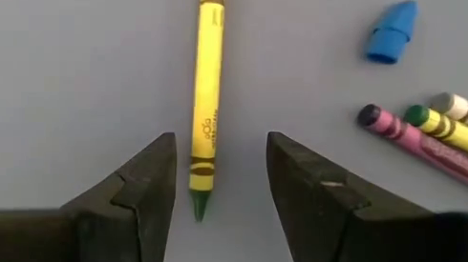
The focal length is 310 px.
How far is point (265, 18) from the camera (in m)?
0.12
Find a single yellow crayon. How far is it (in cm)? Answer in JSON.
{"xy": [208, 81], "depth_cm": 10.9}
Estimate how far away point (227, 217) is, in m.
0.12
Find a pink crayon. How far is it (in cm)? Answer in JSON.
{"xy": [421, 142], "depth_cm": 11.1}
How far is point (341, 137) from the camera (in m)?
0.12
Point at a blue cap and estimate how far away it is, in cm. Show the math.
Pixel: (393, 30)
Opposite edges: (378, 62), (407, 1)
Size in the image = √((407 − 378)² + (62 − 1)²) = 68 px
Actual size ≈ 2.4 cm
Depth = focal length × actual size / size in the image = 310 × 2.4 / 68 = 10.9 cm
